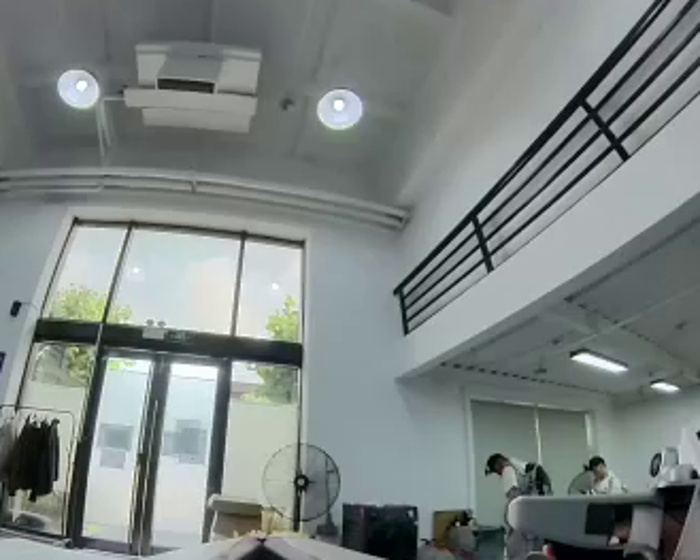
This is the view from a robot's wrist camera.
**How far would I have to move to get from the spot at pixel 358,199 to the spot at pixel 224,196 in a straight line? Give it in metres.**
1.913 metres

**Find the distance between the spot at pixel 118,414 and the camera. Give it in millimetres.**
2751 millimetres

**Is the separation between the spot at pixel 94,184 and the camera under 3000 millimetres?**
no

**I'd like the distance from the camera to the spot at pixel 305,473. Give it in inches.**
116.2 inches

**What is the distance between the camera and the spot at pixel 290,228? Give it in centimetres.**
479.2 centimetres

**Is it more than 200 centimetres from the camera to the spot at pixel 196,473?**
yes

